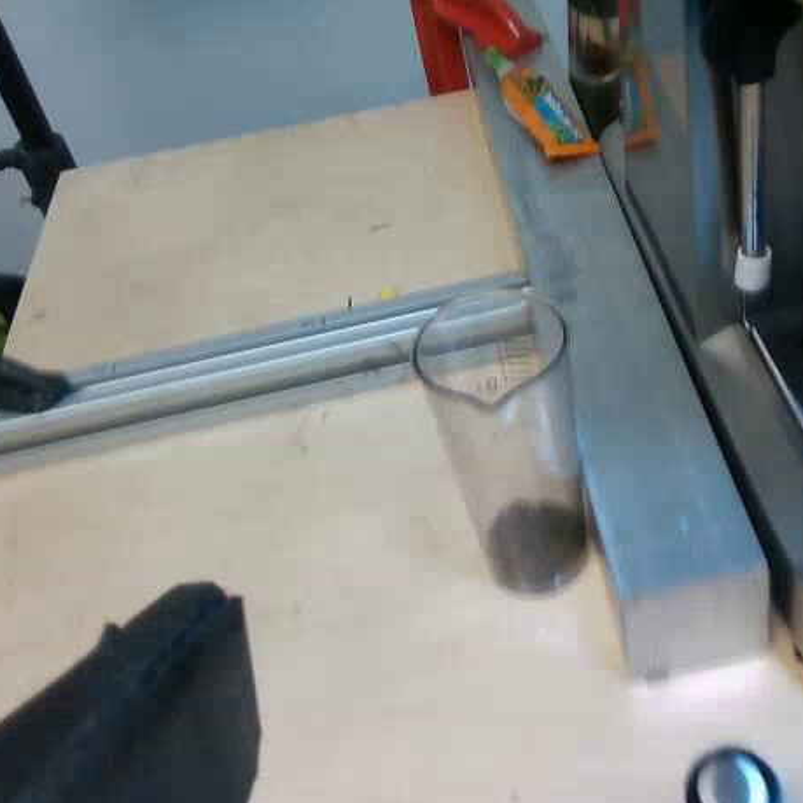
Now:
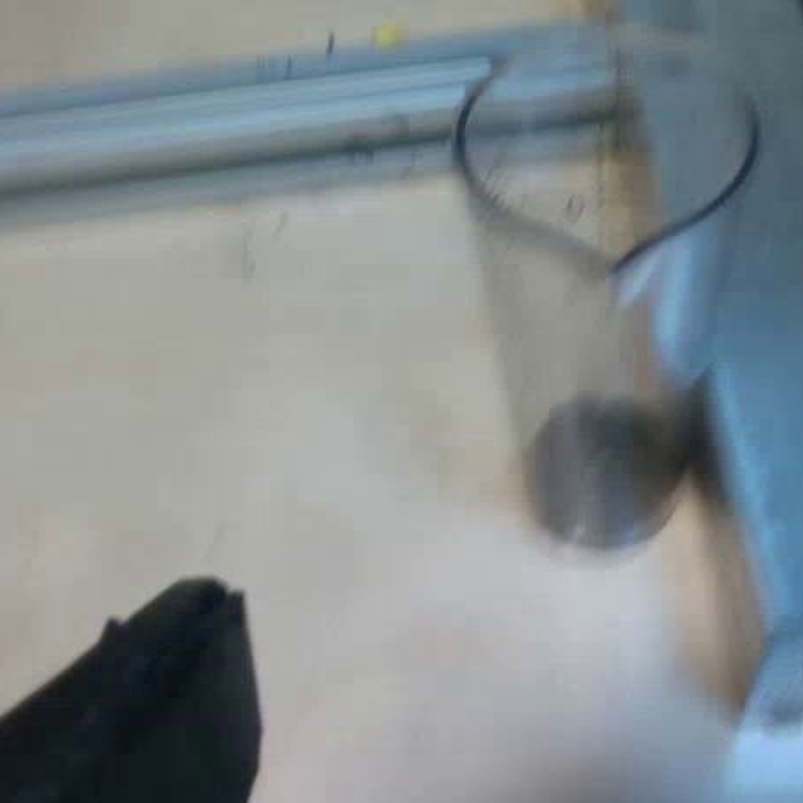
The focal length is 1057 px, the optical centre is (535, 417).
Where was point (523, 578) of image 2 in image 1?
[492, 617]
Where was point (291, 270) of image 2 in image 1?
[332, 447]
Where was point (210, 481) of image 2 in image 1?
[290, 581]
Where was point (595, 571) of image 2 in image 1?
[536, 608]
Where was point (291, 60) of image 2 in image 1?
[323, 317]
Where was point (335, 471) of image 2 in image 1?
[369, 566]
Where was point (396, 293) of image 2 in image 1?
[401, 454]
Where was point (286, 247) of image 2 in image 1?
[328, 433]
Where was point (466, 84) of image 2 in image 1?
[437, 319]
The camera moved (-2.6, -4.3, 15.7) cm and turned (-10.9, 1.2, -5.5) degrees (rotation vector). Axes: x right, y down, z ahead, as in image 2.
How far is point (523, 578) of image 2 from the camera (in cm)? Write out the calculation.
Match in image 1: (492, 617)
Lens distortion: small
With the camera's turn undone = (492, 617) rotated by (10.9, -1.2, 5.5) degrees = (462, 408)
Shift in y = 408 − 578 = -170 px
Pixels from centre = 408 − 417 = -9 px
Depth = (focal length × move down − pixels from centre × move ahead) / shift = (1057 × (-4.3) − (-9) × 15.7) / (-170) = (-4545.1 − (-141.3)) / (-170) = -4403.8 / (-170) = 25.9 cm
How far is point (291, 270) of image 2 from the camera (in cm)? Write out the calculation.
Match in image 1: (332, 447)
Lens distortion: small
With the camera's turn undone = (332, 447) rotated by (10.9, -1.2, 5.5) degrees = (314, 223)
Shift in y = 223 − 270 = -47 px
Pixels from centre = 223 − 417 = -194 px
Depth = (focal length × move down − pixels from centre × move ahead) / shift = (1057 × (-4.3) − (-194) × 15.7) / (-47) = (-4545.1 − (-3045.8)) / (-47) = -1499.3 / (-47) = 31.9 cm
